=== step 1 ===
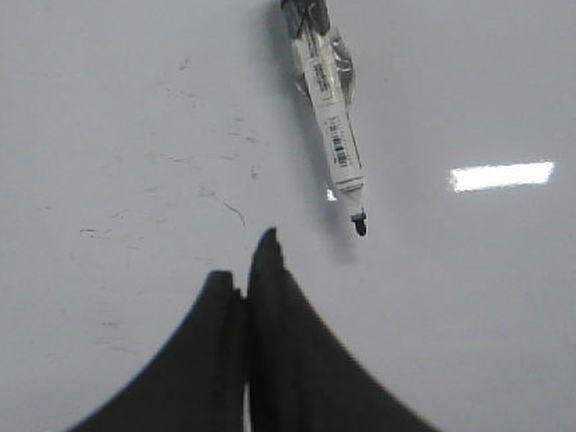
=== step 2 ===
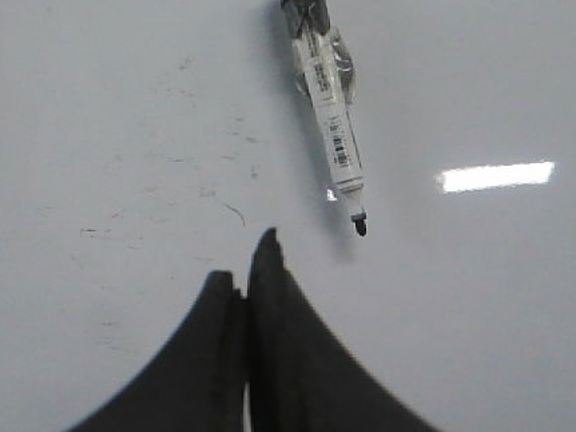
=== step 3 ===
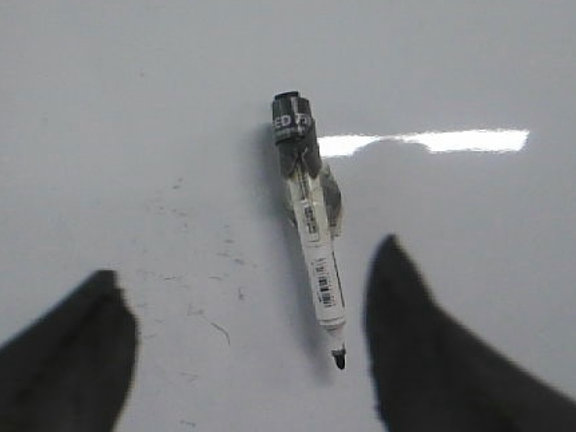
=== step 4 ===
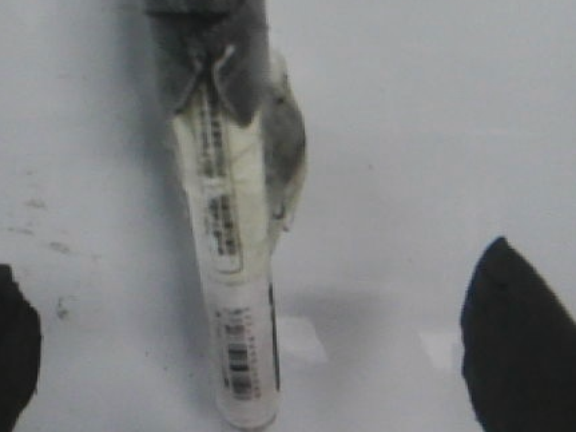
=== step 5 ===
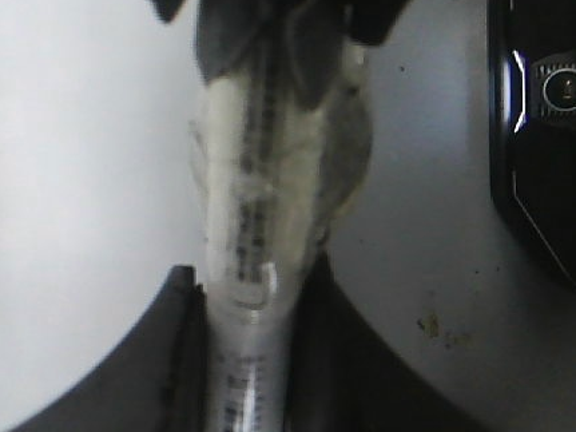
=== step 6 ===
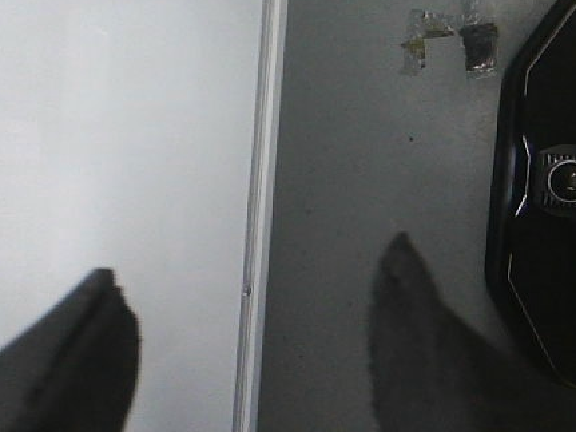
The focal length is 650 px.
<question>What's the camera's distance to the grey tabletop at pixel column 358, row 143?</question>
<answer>98.6 centimetres</answer>
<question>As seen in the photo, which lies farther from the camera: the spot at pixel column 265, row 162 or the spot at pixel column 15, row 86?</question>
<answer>The spot at pixel column 265, row 162</answer>
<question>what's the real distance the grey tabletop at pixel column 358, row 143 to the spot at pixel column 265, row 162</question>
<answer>64.6 centimetres</answer>
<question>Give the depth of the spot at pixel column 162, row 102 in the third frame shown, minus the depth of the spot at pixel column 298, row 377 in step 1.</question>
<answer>25.5 centimetres</answer>
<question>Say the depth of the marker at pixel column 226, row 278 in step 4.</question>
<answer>13.3 centimetres</answer>
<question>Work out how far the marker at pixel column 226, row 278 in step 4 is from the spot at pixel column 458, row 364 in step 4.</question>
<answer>7.9 centimetres</answer>
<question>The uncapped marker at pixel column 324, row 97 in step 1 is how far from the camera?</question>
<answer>30.4 centimetres</answer>
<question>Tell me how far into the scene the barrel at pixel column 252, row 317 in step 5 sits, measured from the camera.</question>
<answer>10.3 centimetres</answer>
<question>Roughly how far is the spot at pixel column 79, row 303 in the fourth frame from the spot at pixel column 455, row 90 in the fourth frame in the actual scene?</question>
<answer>10.2 centimetres</answer>
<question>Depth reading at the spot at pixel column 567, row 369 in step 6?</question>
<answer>86.1 centimetres</answer>
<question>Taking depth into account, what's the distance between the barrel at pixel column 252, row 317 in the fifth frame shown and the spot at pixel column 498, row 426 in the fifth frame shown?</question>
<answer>101.2 centimetres</answer>
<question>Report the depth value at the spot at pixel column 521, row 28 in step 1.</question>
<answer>33.2 centimetres</answer>
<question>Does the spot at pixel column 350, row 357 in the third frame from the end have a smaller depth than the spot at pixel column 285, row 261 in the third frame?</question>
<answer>Yes</answer>
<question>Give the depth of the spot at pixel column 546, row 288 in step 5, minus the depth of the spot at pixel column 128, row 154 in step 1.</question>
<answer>64.3 centimetres</answer>
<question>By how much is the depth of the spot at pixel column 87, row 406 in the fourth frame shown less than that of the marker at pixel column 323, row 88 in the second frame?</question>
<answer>13.0 centimetres</answer>
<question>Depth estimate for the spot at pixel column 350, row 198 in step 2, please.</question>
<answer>30.8 centimetres</answer>
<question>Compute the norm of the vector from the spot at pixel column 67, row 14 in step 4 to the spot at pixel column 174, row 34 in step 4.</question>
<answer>3.8 centimetres</answer>
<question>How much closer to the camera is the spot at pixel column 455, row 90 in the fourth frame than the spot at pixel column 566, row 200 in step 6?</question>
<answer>65.7 centimetres</answer>
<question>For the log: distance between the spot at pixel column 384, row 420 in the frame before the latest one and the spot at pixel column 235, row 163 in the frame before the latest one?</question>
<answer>3.8 centimetres</answer>
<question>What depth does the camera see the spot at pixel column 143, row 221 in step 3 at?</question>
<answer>34.3 centimetres</answer>
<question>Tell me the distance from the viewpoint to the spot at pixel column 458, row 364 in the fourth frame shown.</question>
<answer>18.0 centimetres</answer>
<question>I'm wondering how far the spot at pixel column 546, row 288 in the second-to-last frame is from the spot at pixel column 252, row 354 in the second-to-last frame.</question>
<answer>94.6 centimetres</answer>
